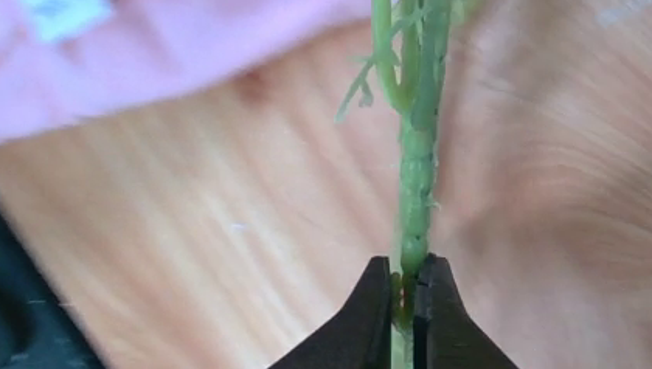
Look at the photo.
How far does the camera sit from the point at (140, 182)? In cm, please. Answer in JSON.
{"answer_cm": 22.0}
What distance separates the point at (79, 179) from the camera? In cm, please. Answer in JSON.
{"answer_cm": 23.2}
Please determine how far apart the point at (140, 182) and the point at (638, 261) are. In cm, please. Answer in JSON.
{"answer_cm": 15.0}
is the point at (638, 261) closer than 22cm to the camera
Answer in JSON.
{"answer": true}
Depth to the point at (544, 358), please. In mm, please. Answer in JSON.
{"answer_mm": 168}
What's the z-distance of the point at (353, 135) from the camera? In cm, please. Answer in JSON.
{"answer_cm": 17.9}
